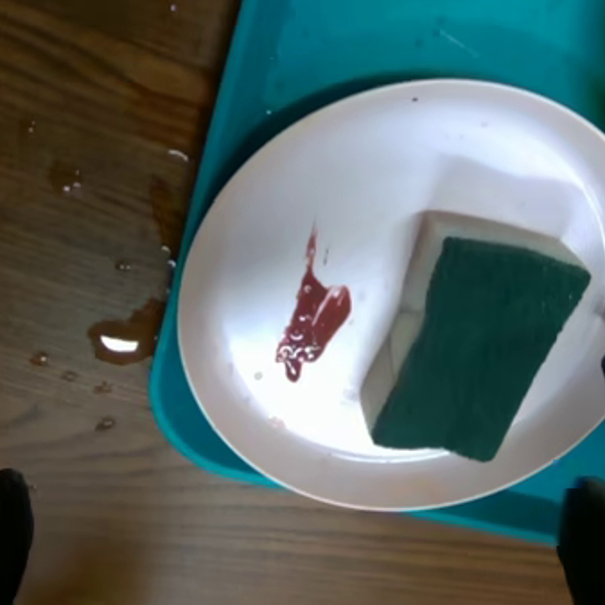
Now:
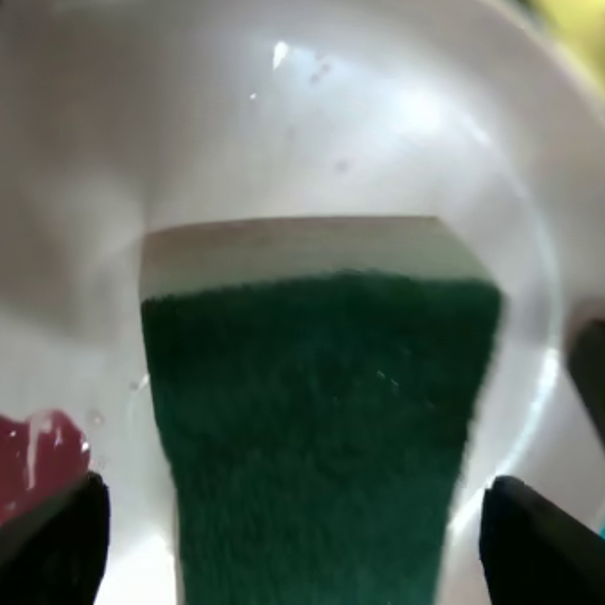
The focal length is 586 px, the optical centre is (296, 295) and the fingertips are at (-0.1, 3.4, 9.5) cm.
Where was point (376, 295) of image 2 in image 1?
[537, 263]
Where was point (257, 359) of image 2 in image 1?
[483, 274]
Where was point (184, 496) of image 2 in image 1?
[424, 331]
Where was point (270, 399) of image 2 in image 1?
[481, 293]
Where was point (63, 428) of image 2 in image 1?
[344, 297]
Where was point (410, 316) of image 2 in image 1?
[549, 276]
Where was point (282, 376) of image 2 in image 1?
[490, 283]
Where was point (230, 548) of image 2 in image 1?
[433, 361]
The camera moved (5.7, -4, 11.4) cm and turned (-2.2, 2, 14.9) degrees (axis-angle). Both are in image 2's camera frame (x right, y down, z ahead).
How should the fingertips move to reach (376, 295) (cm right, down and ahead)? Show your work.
Match in image 1: (537, 263)
Lens distortion: small
Corrected for the turn = (537, 263) rotated by (2.2, -2, -14.9) degrees = (496, 183)
Disparity in x = 496 - 376 = 120 px
Pixels from centre = 496 - 296 = 200 px
Depth = (focal length · move right - pixels from centre · move ahead) / disparity = (586 · 5.7 - 200 · 11.4) / 120 = (3340.2 - 2280) / 120 = 1060.2 / 120 = 8.8 cm
Right of the camera = (x - centre x) · depth / focal length = (376 - 296) · 8.8 / 586 = 1.2 cm
Down from the camera = (y - centre y) · depth / focal length = (295 - 295) · 8.8 / 586 = 0.0 cm
From the fingertips = (right, down, depth) - fingertips = (1.2, 0.0, 8.8) - (-0.1, 3.4, 9.5) = (1.3, -3.4, -0.7) cm
Between the fingers? no
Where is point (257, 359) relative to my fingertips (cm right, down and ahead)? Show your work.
Match in image 1: (483, 274)
Lens distortion: small
Corrected for the turn = (483, 274) rotated by (2.2, -2, -14.9) degrees = (447, 208)
Disparity in x = 447 - 257 = 190 px
Pixels from centre = 447 - 296 = 151 px
Depth = (focal length · move right - pixels from centre · move ahead) / disparity = (586 · 5.7 - 151 · 11.4) / 190 = (3340.2 - 1721.4) / 190 = 1618.8 / 190 = 8.5 cm
Right of the camera = (x - centre x) · depth / focal length = (257 - 296) · 8.5 / 586 = -0.6 cm
Down from the camera = (y - centre y) · depth / focal length = (359 - 295) · 8.5 / 586 = 0.9 cm
From the fingertips = (right, down, depth) - fingertips = (-0.6, 0.9, 8.5) - (-0.1, 3.4, 9.5) = (-0.5, -2.5, -1.0) cm
Between the fingers? no
